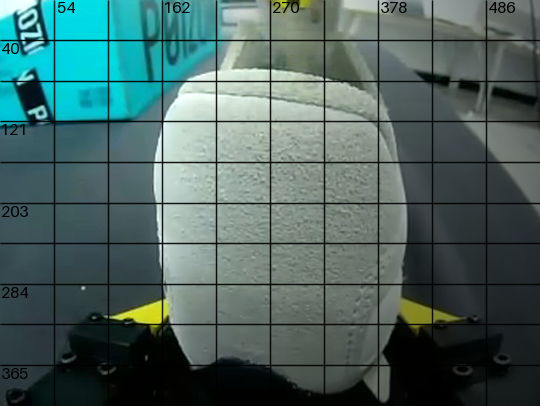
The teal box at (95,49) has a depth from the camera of 10.3 inches.
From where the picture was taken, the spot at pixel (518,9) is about 80.7 inches away.
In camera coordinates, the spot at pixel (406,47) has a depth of 102.3 inches.
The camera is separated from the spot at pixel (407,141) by 11.1 inches.
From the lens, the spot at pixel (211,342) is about 2.6 inches away.
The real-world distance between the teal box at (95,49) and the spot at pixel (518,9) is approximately 151.1 inches.
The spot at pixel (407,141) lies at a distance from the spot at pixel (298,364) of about 10.7 inches.
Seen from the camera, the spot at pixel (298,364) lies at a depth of 2.5 inches.
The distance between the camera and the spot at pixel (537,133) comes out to 82.1 inches.
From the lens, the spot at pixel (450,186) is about 8.9 inches away.
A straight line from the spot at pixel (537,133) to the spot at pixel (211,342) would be 129.8 inches long.
